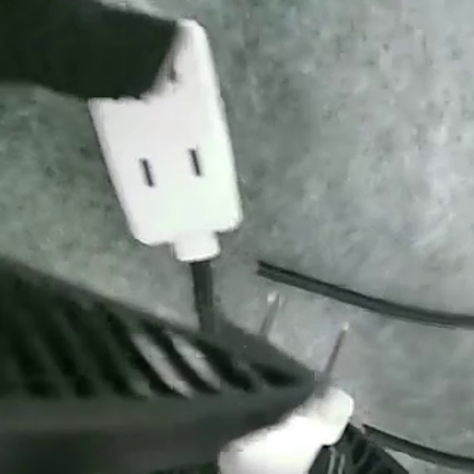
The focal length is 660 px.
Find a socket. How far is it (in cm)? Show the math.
Location: (164, 149)
Endpoints: (105, 160), (228, 132)
Span in the image = √((228 - 105)² + (160 - 132)²) = 126 px
True span ≈ 3.0 cm
Distance from the camera = focal length · true span / span in the image = 660 · 3.0 / 126 = 15.7 cm
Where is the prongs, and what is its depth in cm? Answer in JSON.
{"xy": [337, 347], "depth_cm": 20.4}
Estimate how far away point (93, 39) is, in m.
0.094
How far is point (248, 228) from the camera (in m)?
0.189
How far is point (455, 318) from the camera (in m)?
0.202
